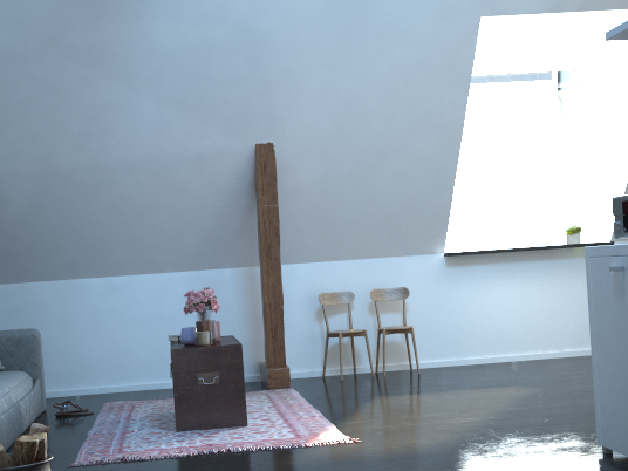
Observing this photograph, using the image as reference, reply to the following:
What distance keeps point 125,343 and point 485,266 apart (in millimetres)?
3079

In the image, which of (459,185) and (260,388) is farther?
(459,185)

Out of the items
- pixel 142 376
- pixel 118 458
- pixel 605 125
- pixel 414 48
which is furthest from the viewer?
pixel 605 125

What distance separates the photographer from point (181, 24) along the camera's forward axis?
7135 millimetres

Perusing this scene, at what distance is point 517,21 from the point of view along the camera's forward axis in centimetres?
772

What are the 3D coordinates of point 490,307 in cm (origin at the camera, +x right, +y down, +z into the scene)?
(148, 61, 885)

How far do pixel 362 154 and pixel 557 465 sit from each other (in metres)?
3.99

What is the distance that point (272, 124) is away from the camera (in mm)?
7756

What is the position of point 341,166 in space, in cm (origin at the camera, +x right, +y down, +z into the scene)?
(21, -53, 809)

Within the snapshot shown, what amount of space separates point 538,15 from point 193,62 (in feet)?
8.11

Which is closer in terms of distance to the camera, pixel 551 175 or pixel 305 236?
pixel 305 236

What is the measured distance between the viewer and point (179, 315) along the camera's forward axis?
8.49 m

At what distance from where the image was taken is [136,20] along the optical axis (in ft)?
23.2

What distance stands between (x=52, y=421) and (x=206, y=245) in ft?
6.91

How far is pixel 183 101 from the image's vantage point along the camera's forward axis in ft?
24.6

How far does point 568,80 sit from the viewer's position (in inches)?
594

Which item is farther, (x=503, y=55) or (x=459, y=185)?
(x=459, y=185)

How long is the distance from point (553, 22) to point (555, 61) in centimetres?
138

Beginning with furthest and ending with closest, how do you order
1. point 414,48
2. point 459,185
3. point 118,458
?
point 459,185
point 414,48
point 118,458

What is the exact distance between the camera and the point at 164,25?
7122 millimetres

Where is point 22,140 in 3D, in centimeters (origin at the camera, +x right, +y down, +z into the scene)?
(-212, -70, 750)

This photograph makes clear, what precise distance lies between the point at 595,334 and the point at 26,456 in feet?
8.25

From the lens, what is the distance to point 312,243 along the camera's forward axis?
8.52 metres
